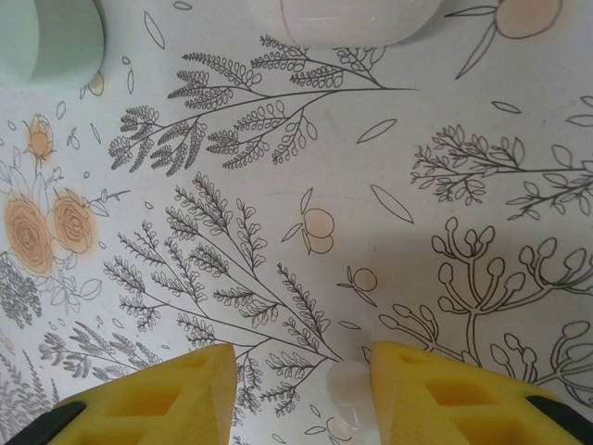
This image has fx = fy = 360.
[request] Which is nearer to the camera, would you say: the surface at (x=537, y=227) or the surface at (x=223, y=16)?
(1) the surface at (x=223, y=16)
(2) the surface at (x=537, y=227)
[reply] (2)
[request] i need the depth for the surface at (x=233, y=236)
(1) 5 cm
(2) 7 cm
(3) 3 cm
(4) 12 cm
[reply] (4)
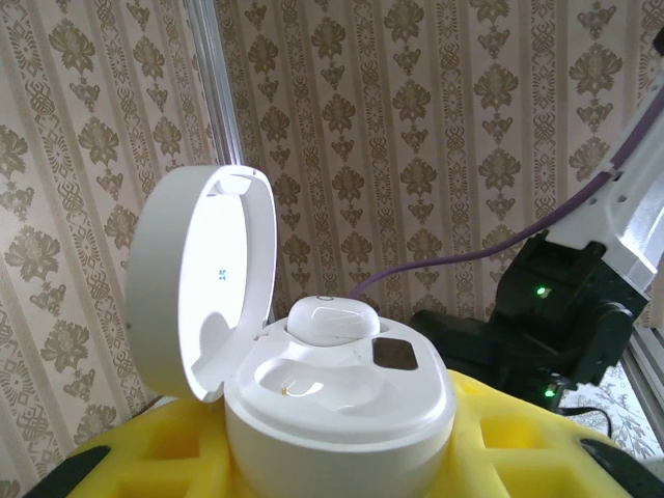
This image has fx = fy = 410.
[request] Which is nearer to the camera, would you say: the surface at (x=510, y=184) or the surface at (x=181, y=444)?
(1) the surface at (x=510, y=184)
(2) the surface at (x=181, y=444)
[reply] (2)
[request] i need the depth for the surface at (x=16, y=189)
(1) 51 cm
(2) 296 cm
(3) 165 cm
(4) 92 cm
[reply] (1)
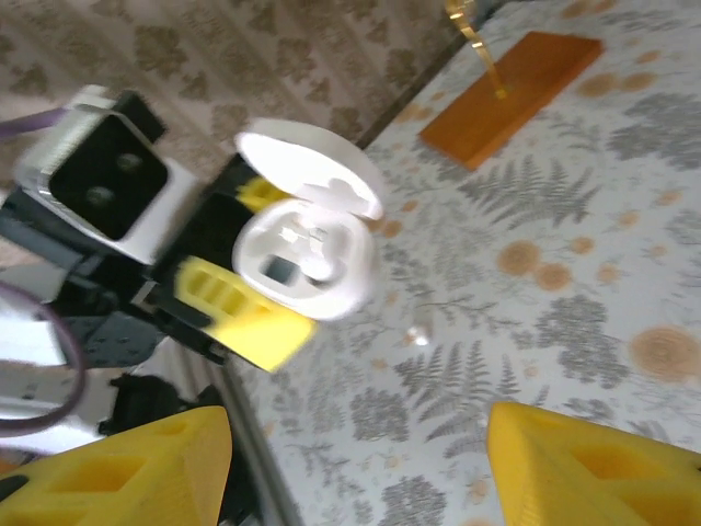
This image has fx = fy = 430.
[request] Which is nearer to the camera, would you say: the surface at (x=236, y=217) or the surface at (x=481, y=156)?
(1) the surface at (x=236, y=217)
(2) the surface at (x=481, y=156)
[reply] (1)
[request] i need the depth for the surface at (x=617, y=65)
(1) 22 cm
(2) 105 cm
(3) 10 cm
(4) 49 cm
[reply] (4)
